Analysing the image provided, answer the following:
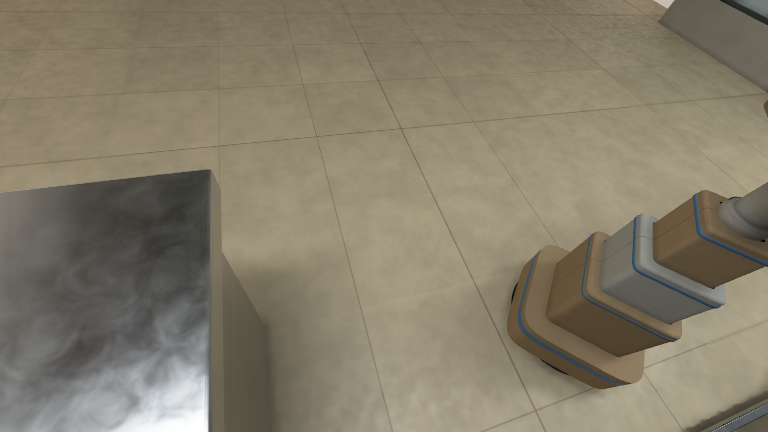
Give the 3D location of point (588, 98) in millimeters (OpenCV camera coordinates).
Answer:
(1836, -1055, 2858)

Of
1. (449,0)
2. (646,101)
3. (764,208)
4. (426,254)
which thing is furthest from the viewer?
(449,0)

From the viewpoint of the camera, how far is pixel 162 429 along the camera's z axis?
437mm

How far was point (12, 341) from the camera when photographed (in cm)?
47.5

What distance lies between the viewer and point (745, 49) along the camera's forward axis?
137.75 inches

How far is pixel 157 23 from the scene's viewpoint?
2.688 meters

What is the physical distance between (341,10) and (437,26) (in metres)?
1.005

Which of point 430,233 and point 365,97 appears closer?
point 430,233

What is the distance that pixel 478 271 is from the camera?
1.679 m

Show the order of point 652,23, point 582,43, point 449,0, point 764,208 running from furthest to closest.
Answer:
point 652,23
point 449,0
point 582,43
point 764,208

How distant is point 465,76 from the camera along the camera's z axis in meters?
2.813

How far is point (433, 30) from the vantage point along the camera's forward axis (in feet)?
10.699

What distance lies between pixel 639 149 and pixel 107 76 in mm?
3967

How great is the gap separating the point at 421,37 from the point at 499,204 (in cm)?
208.0

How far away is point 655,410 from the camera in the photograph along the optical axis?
1.386 m

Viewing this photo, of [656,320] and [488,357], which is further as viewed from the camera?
[488,357]

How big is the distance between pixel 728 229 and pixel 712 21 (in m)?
4.693

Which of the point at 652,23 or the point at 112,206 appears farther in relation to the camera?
the point at 652,23

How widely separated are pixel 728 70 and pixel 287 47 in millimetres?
4814

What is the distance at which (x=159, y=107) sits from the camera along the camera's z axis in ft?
6.887

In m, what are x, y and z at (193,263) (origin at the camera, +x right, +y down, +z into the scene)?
(-0.347, 0.086, 0.579)

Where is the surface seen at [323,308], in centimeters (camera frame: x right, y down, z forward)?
(-27.8, 42.5, 146.4)

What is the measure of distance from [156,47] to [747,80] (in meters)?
5.881
